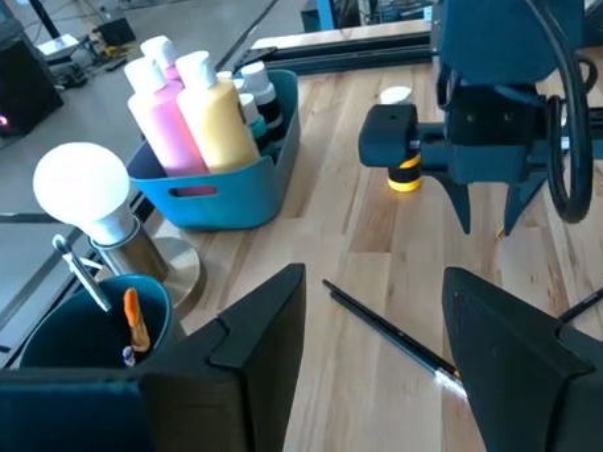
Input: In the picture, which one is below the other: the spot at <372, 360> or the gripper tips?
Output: In the picture, the spot at <372, 360> is below the gripper tips.
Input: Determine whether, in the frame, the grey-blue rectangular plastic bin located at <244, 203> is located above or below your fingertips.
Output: In the frame, the grey-blue rectangular plastic bin located at <244, 203> is above the fingertips.
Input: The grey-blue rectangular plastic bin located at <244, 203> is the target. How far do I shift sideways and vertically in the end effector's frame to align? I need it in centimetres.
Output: It's 9.9 centimetres to the left and 6.8 centimetres down.
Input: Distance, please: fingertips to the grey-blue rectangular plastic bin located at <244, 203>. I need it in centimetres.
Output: 30.6 centimetres away.
